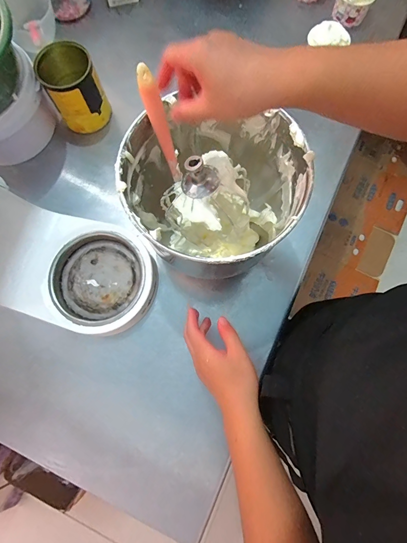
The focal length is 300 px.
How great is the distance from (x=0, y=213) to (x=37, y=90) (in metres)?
0.231

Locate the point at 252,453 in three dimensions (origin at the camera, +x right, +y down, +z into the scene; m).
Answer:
(0.052, 0.192, 0.317)

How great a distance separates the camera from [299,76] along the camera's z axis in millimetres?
236

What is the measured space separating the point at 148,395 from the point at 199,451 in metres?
0.121

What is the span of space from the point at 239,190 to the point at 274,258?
0.189 meters

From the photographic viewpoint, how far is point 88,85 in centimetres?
53.7

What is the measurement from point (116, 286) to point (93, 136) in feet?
1.080

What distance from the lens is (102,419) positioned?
1.639 feet

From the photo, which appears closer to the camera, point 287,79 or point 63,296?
point 287,79

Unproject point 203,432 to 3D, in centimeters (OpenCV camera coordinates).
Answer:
(0.0, 26.5, 49.4)

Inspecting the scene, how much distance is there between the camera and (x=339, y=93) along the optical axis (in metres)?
0.246

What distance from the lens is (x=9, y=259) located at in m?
0.475

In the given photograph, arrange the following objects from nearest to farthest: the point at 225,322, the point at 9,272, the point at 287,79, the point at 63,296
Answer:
the point at 287,79, the point at 225,322, the point at 9,272, the point at 63,296

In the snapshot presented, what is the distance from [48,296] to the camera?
0.500m

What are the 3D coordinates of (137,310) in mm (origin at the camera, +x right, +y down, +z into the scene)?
(-110, 65, 500)

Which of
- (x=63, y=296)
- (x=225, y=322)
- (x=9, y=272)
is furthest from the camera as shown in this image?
(x=63, y=296)

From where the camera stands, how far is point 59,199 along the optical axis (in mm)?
591

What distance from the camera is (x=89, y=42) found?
0.687 metres

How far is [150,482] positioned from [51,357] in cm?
26.3

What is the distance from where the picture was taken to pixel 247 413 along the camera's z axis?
0.334m

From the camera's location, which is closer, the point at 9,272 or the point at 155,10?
the point at 9,272

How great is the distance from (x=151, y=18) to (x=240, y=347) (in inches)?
30.53

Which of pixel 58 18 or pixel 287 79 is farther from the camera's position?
pixel 58 18
